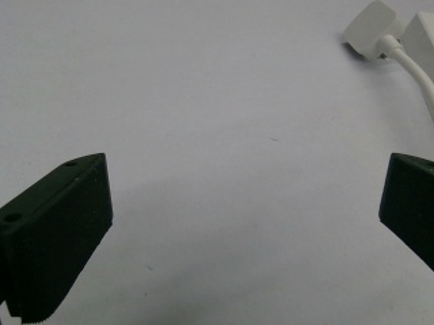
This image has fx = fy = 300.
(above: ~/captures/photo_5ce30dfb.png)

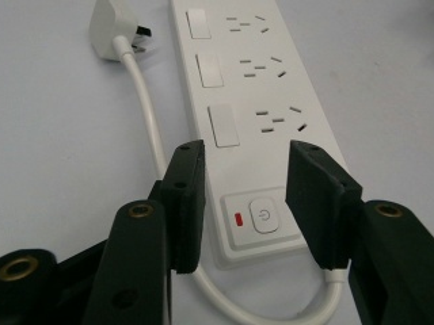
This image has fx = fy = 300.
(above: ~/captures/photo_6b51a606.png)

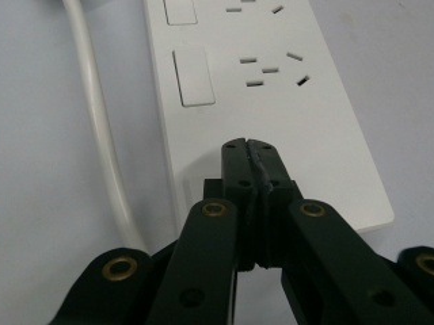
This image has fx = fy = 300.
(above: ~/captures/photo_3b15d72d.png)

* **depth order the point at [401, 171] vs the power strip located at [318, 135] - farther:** point at [401, 171]
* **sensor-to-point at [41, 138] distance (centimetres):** 13
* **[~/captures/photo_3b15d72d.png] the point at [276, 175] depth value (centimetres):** 8
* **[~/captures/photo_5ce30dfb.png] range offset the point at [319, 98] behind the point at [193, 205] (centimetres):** 6
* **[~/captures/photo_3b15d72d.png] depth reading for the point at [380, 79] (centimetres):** 17
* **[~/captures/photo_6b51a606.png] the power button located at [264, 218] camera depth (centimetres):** 15
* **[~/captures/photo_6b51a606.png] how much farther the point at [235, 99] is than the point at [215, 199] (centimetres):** 3
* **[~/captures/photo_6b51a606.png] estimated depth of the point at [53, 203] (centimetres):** 17
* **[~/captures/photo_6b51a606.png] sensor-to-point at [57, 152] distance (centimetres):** 18
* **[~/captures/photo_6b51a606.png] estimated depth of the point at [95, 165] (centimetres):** 18
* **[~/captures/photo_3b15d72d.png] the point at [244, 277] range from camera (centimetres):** 12
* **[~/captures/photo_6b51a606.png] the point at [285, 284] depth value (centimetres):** 16
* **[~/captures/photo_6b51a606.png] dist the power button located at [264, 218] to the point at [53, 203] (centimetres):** 12
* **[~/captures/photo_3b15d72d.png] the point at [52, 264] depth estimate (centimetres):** 12
